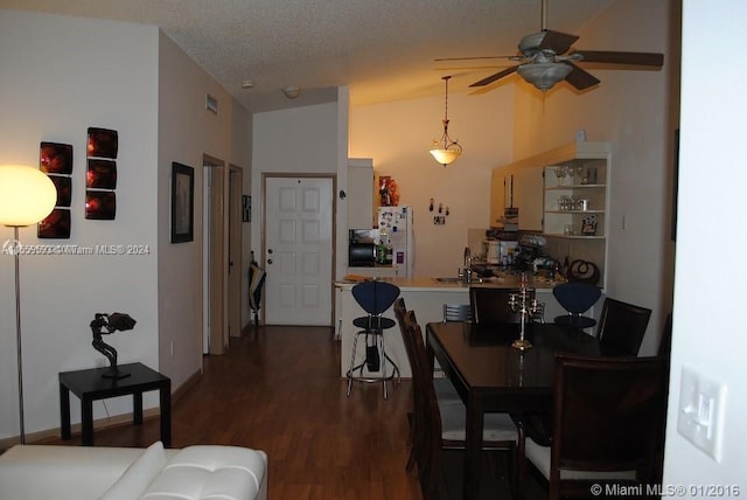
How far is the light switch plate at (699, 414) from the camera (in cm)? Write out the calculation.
Edge pixels: (684, 366), (719, 462)
Real size ≈ 18.1 cm
Size in pixels = √((719 - 684)² + (462 - 366)²) = 102 px
Focal length ≈ 570 px
Distance from the camera = focal length × real size / size in pixels = 570 × 18.1 / 102 = 101.1 cm
